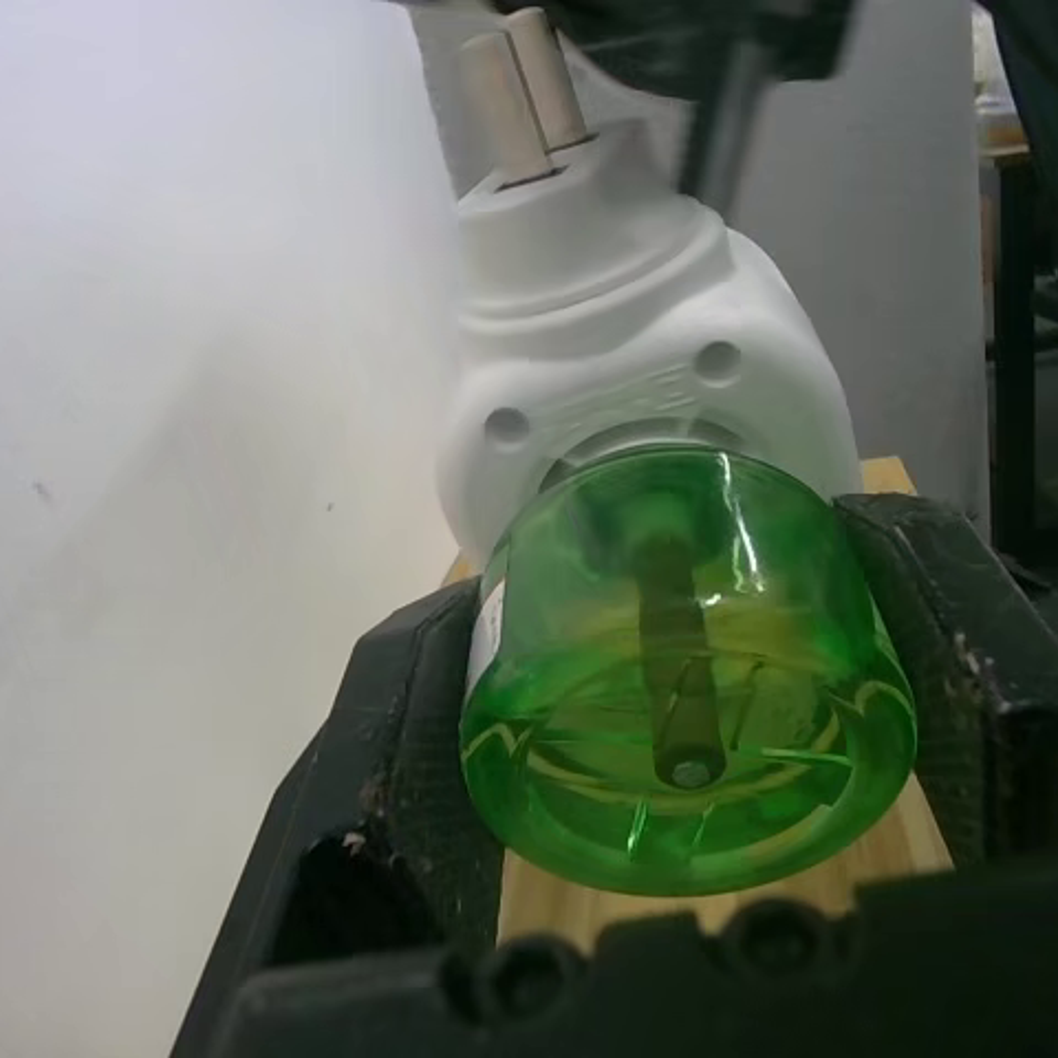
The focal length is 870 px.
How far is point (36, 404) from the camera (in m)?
0.297
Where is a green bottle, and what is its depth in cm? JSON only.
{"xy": [719, 596], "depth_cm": 7.9}
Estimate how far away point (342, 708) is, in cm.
7.4
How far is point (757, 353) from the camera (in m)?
0.105
